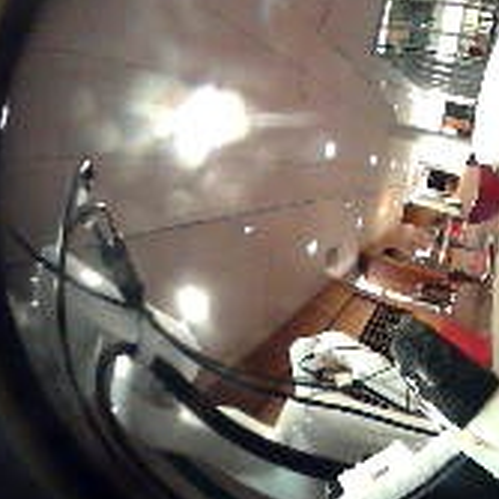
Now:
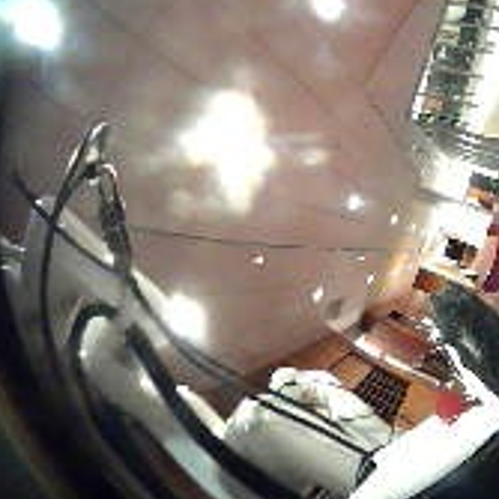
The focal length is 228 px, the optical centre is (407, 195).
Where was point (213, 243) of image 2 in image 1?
[201, 225]
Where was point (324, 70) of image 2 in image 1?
[276, 19]
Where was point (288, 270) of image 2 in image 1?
[281, 231]
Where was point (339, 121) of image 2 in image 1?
[301, 69]
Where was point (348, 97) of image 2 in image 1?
[306, 42]
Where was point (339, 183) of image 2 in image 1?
[314, 135]
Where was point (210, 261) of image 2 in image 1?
[203, 243]
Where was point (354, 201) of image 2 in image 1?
[331, 149]
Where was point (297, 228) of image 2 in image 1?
[279, 188]
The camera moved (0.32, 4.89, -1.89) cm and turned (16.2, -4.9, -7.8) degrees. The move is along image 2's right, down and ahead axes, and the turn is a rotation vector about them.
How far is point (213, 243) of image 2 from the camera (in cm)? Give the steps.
In image 1: (201, 225)
Lens distortion: too large to triangulate
Depth by eye ≈ 179.6 cm
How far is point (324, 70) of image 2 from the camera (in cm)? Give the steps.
In image 1: (276, 19)
Lens distortion: too large to triangulate
Depth by eye ≈ 234.2 cm
